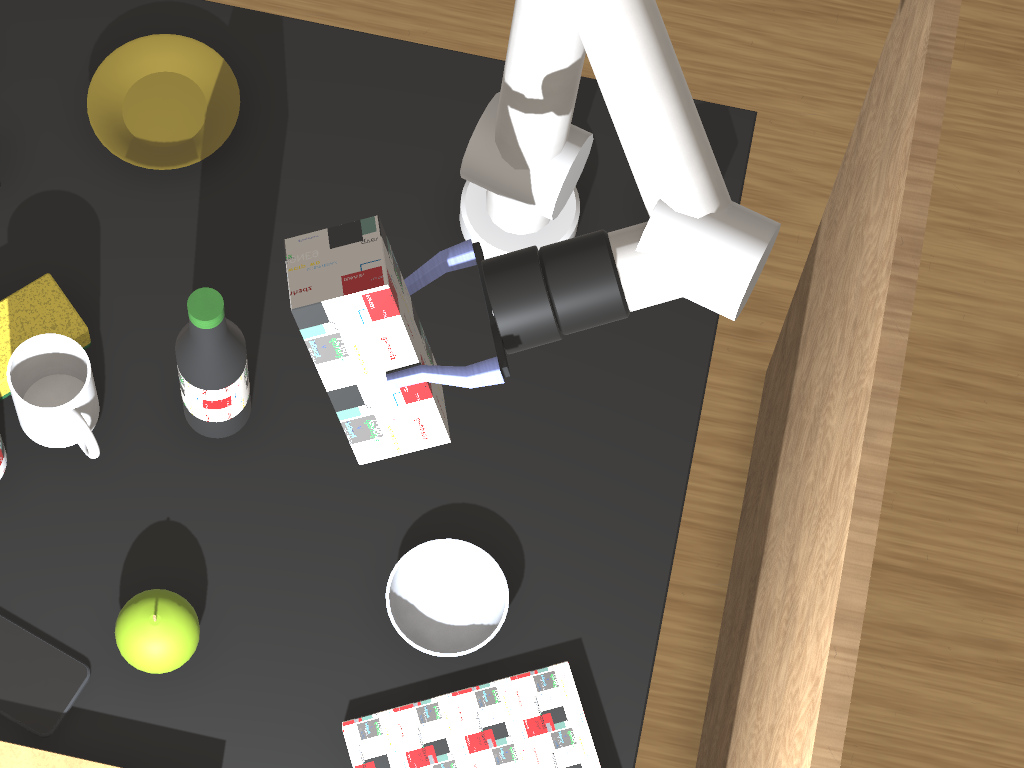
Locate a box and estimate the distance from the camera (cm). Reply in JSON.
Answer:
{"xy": [364, 338], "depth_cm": 218.0}

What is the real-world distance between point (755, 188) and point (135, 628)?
47.76 inches

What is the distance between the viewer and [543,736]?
2433 millimetres

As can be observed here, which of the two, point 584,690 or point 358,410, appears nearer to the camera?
point 358,410

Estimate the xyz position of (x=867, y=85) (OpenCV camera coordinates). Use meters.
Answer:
(0.426, -0.358, 3.422)

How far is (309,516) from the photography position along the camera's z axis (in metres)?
2.518

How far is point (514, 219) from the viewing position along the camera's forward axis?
8.415 ft

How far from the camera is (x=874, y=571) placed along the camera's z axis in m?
3.194

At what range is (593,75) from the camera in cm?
340.8

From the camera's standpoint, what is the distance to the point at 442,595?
2.493m

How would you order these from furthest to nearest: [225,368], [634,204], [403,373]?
[634,204] > [225,368] > [403,373]

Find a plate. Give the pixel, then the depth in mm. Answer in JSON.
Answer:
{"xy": [163, 101], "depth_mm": 2658}

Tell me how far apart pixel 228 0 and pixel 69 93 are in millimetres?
786

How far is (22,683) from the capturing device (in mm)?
2440

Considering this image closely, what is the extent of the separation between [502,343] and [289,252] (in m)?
0.178

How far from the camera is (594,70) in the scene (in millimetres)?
2193

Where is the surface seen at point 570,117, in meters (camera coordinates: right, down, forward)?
(0.050, -0.227, 2.434)

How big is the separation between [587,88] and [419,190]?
19.2 centimetres

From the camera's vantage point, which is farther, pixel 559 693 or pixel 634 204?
pixel 634 204
